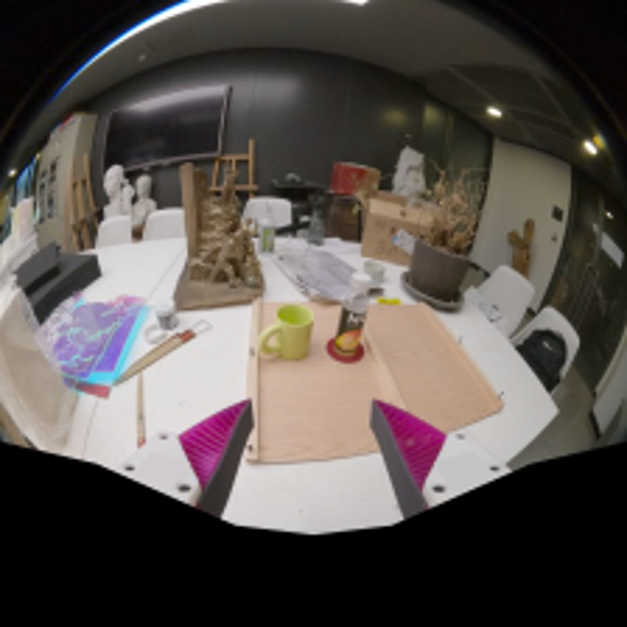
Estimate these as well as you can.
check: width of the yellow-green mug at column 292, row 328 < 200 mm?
yes

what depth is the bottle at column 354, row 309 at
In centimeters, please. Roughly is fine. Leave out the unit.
49

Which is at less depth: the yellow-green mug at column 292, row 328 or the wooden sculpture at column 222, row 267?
yellow-green mug

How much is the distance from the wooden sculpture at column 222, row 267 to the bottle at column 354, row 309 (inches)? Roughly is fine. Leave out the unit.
16

